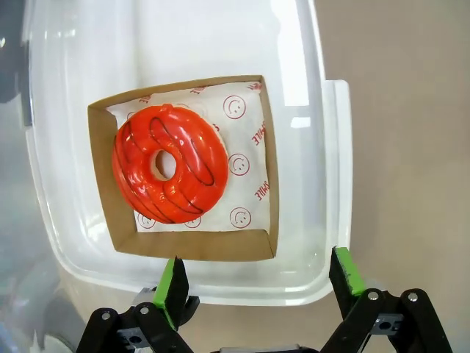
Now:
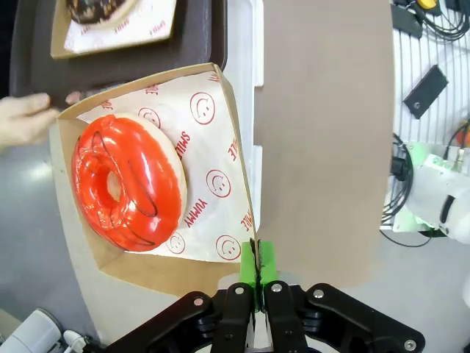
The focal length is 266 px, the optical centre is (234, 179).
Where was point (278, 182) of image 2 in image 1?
[379, 168]
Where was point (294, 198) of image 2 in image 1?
[408, 199]
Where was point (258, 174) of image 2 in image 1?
[344, 150]
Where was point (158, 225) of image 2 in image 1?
moved
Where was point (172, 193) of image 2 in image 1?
moved
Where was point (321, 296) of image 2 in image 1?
on the gripper
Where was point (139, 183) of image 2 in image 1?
moved
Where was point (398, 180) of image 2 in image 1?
out of view
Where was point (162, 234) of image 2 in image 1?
moved
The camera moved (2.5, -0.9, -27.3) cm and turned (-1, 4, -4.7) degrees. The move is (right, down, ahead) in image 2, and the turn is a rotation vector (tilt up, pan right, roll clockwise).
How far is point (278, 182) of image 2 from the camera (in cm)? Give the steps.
Match in image 1: (379, 168)
Lens distortion: too large to triangulate
Estimated depth ≈ 47.6 cm
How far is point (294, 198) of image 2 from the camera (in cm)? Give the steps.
Match in image 1: (408, 199)
Lens distortion: too large to triangulate
Estimated depth ≈ 48.0 cm
